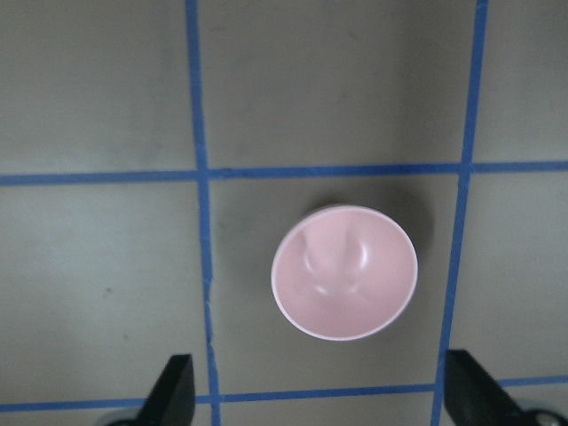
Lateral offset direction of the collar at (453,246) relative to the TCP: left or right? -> Not visible
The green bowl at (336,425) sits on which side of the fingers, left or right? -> Not in the image
